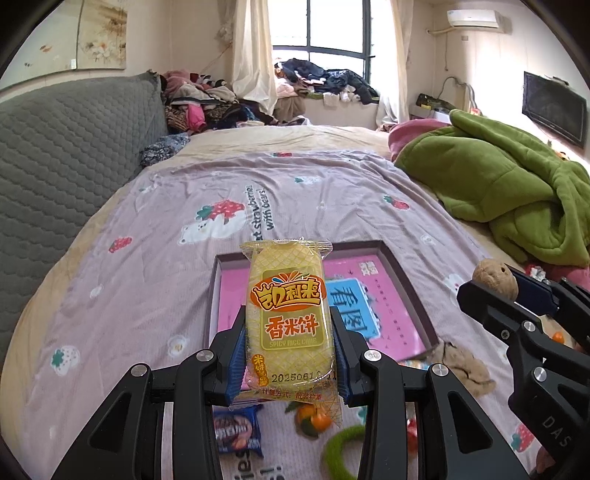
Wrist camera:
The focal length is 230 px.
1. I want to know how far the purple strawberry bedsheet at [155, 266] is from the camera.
About 38.0 cm from the camera.
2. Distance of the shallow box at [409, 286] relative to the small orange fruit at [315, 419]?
Somewhere around 23.9 cm.
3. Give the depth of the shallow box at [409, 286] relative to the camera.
Somewhere near 31.9 cm.
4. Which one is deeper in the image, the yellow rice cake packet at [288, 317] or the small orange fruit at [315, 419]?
The small orange fruit, by depth.
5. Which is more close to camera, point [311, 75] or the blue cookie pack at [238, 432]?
The blue cookie pack at [238, 432] is closer to the camera.
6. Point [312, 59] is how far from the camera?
228.8 cm or so.
